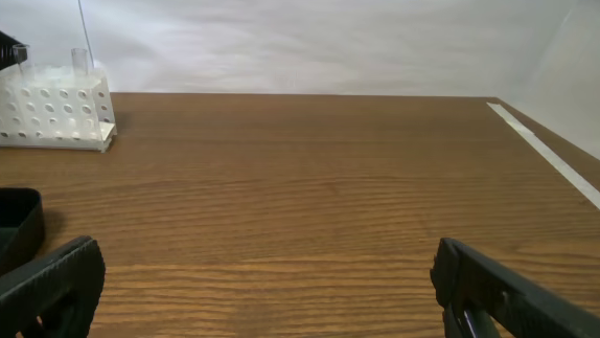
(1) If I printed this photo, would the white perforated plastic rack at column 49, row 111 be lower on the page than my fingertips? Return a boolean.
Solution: False
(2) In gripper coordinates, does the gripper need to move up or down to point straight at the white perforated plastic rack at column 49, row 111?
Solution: Down
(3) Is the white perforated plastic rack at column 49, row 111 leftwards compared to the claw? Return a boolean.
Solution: True
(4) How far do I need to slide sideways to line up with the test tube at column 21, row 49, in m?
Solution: Left 0.291 m
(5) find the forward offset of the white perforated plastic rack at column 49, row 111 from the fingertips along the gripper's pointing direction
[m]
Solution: Roughly 0.313 m
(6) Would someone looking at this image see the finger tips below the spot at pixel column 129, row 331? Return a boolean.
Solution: False
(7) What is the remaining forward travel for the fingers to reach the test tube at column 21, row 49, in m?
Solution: Roughly 0.324 m
